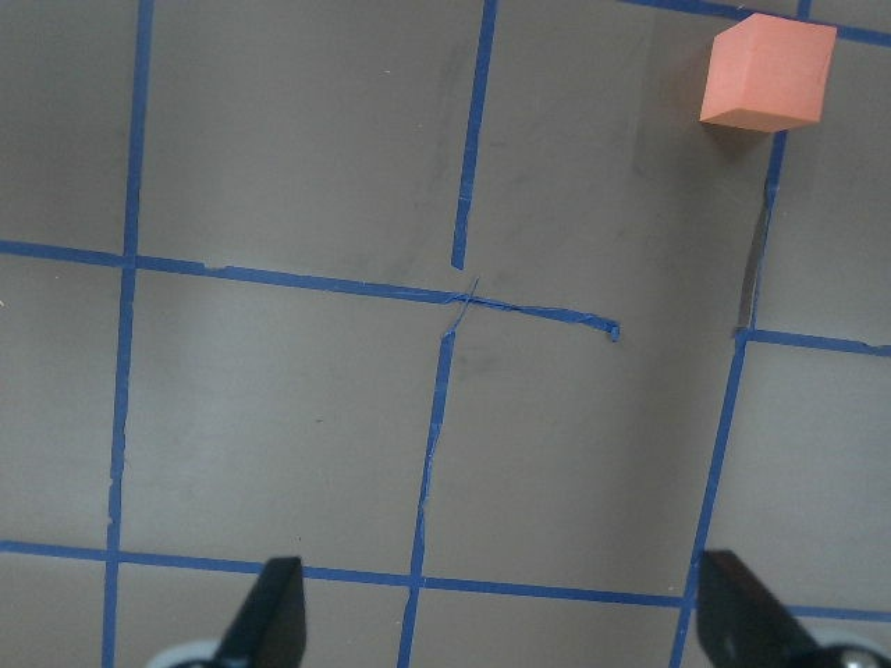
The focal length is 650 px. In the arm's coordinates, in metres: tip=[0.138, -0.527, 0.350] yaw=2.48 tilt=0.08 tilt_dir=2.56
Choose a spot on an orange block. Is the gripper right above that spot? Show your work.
Orange block: pixel (769, 68)
Going straight down, the gripper lands at: (433, 367)
Offset right in the picture ≈ 0.226 m
Offset up in the picture ≈ 0.204 m
Picture right, in the arm's axes = (cos(yaw), sin(yaw)) = (cos(2.48), sin(2.48)) = (-0.789, 0.614)
Picture up, in the arm's axes = (-sin(yaw), cos(yaw)) = (-0.614, -0.789)
Move = offset right × picture right + offset up × picture up = 0.226 × (-0.789, 0.614) + 0.204 × (-0.614, -0.789) = (-0.304, -0.022) m
New position = tip + move = (0.138, -0.527) + (-0.304, -0.022) = (-0.166, -0.549) m
Length of the move = √((-0.304)² + (-0.022)²) = 0.305 m
Lined up (within 0.02 m)? 0.305 ≥ 0.02, so no
